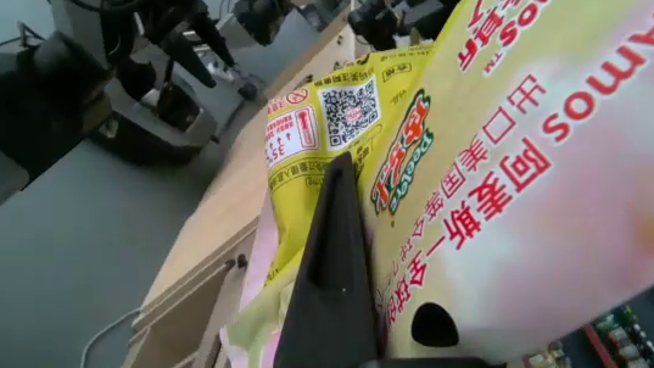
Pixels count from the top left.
At what distance from the camera does the spot at pixel [115, 20] appear? I need it in cm. Round it. Tell me briefly. Answer: Estimated at 46 cm.
Please report the distance between the lens and the spot at pixel [87, 55]. I need it in cm. Round it. Tell me briefly. Answer: Somewhere near 49 cm.
Give me the depth of the spot at pixel [305, 185]. I need it in cm. Round it. Tell me briefly. Answer: It's roughly 13 cm from the lens.
I want to know how far the spot at pixel [24, 77] is from the camera. I need it in cm. Round it. Tell me briefly. Answer: Roughly 49 cm from the viewpoint.
Hey, which is nearer the camera, the spot at pixel [52, 140] or the spot at pixel [328, 135]? Tell me briefly. Answer: Looks like the spot at pixel [328, 135].
depth of the spot at pixel [336, 145]
I need it in cm. Round it. Tell me briefly. Answer: About 13 cm from the camera.
